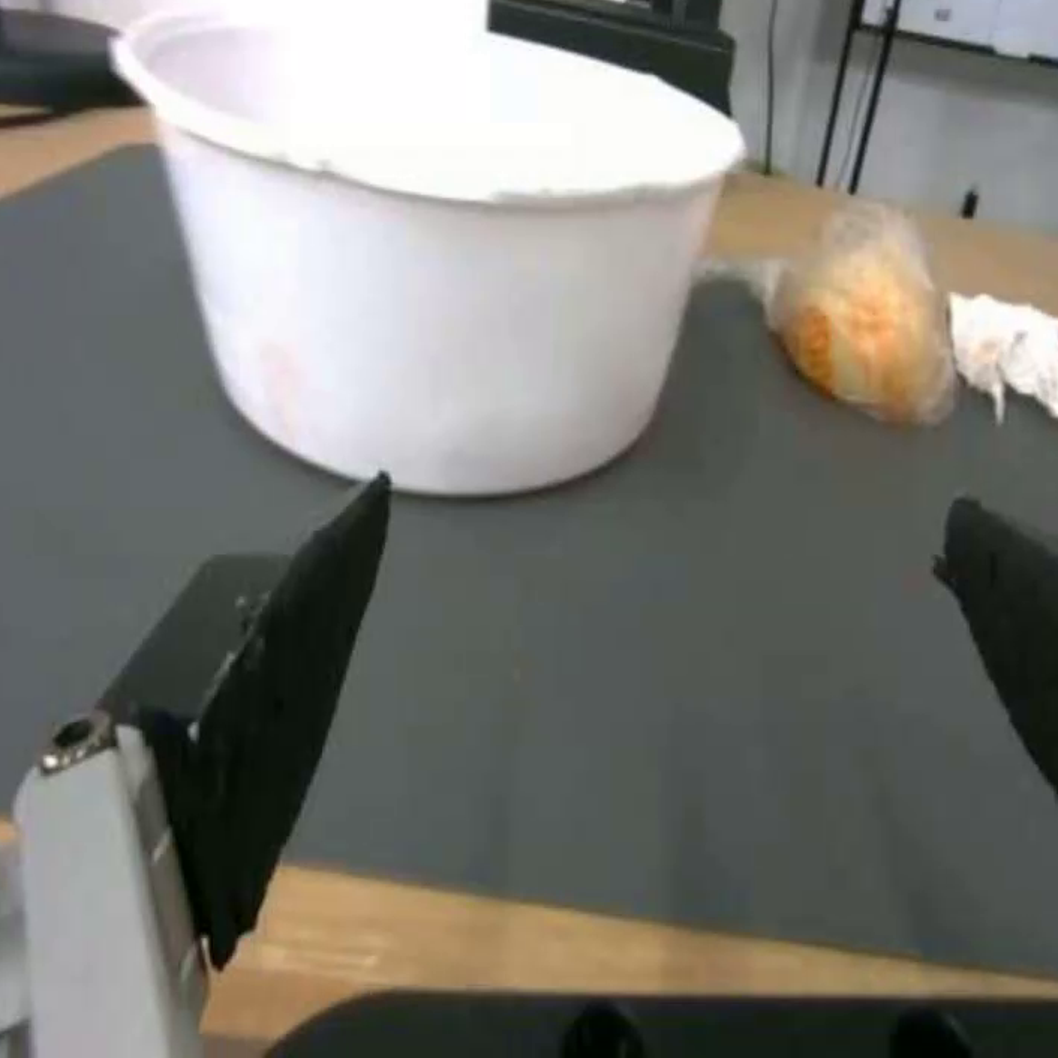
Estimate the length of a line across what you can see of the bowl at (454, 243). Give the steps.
True size: about 17.4 cm
Endpoints: (190, 264), (709, 223)
Size in the image = sqrt((709 - 190)^2 + (264 - 223)^2) = 521 px
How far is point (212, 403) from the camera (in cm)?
26.5
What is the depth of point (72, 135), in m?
0.45
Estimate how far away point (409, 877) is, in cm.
15.4
